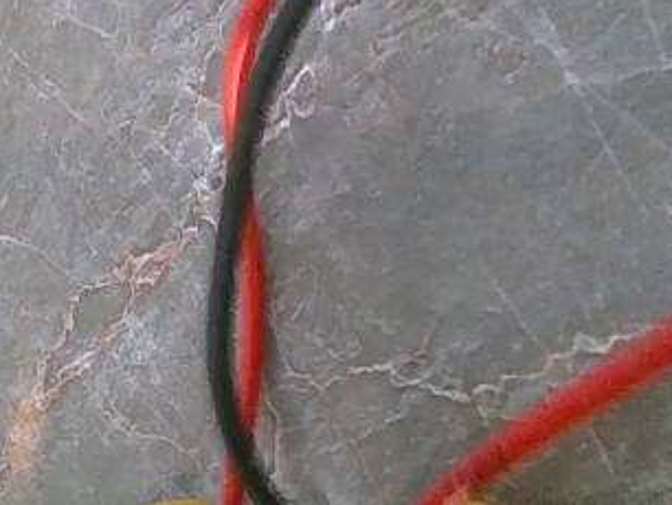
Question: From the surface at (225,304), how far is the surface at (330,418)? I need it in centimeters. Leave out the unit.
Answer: 2.3

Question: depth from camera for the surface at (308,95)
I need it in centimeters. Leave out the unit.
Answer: 11.1

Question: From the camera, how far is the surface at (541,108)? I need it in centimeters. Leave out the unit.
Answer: 9.1

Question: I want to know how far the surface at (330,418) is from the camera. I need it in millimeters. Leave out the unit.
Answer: 109

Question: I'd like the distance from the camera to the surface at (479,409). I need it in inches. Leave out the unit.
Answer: 3.8

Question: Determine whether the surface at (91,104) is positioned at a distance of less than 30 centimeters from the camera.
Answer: yep

